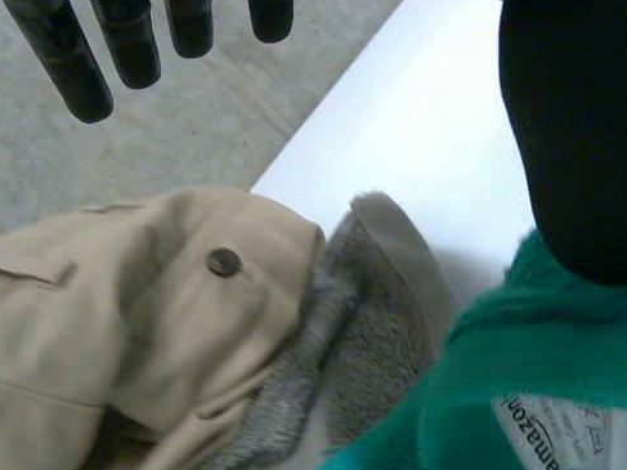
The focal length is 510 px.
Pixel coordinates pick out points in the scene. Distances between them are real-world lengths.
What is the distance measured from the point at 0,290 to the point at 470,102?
0.883ft

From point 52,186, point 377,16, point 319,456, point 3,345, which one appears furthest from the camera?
point 377,16

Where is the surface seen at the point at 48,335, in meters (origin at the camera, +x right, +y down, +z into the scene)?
(-0.087, 0.033, 0.161)

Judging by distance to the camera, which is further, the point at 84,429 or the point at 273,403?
the point at 273,403

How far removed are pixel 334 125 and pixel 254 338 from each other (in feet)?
1.039

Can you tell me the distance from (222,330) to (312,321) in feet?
0.146

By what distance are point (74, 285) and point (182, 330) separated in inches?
1.79

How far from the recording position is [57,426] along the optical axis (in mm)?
157

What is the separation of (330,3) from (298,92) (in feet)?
0.370

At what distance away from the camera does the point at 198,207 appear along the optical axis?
26.2cm

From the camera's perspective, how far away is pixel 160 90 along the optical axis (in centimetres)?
51.8

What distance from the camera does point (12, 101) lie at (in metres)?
0.461

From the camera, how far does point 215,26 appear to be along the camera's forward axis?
0.535 meters

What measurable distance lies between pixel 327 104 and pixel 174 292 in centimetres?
39.6

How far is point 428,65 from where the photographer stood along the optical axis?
40.6 cm

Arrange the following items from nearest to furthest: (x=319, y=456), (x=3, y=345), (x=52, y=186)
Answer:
(x=3, y=345) → (x=319, y=456) → (x=52, y=186)

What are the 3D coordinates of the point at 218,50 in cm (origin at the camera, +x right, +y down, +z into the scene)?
(-10.4, -20.0, 53.9)

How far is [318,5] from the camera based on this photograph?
58.3 centimetres

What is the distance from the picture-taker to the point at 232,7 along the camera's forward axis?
54.0 centimetres

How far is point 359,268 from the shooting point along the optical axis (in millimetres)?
240

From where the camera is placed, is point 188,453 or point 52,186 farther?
point 52,186

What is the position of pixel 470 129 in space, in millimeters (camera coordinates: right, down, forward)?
(89, -60, 292)

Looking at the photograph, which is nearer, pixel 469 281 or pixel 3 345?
pixel 3 345
